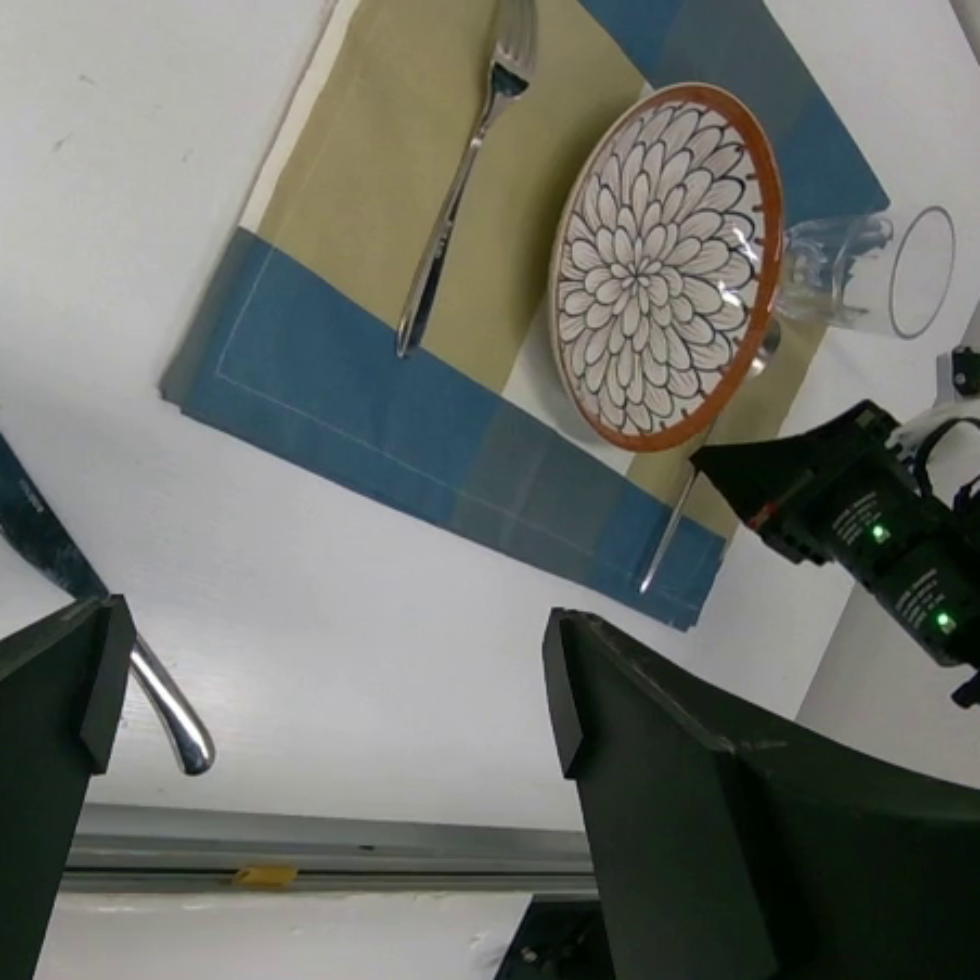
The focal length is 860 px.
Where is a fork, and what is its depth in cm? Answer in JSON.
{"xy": [512, 53], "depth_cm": 41.5}
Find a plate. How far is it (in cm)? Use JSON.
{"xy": [666, 250], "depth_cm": 51.8}
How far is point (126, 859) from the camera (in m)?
0.433
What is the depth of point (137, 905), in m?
0.437
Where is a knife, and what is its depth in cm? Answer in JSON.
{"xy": [22, 514], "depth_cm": 35.0}
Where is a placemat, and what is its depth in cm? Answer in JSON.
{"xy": [460, 434], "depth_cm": 47.4}
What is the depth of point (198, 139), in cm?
34.8
